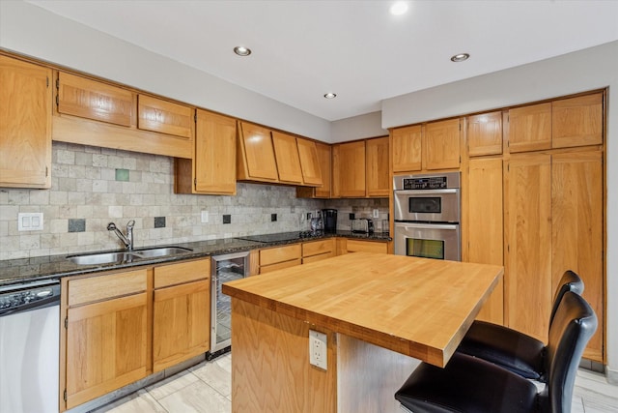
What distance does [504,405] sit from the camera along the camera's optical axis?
41.4 inches

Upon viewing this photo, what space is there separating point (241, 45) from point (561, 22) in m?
2.35

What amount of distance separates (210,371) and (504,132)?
348 cm

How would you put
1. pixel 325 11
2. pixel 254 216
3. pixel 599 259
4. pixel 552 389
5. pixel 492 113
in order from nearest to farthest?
pixel 552 389, pixel 325 11, pixel 599 259, pixel 492 113, pixel 254 216

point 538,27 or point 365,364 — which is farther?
point 538,27

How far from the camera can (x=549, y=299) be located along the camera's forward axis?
2633 mm

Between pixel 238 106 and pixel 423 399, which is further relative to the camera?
pixel 238 106

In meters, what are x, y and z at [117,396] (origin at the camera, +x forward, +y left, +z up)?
(2.06, 1.35, -1.34)

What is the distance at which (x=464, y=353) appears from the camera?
1.52 meters

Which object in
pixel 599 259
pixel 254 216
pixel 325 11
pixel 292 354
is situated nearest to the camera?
pixel 292 354

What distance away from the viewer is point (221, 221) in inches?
132

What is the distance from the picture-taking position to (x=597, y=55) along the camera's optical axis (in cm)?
238

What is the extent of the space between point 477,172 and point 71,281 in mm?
3516

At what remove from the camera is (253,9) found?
190 centimetres

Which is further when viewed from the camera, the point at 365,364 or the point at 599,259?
the point at 599,259

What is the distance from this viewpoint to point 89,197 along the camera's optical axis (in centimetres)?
237

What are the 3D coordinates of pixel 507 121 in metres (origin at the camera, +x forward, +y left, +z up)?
(2.85, -1.94, 0.83)

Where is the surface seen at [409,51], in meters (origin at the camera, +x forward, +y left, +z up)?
(2.46, -0.85, 1.30)

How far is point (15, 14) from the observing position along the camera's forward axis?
70.2 inches

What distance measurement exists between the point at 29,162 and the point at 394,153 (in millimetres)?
3362

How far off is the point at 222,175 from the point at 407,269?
2.08 meters

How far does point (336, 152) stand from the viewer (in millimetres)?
4488

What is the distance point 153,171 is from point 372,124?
280 cm
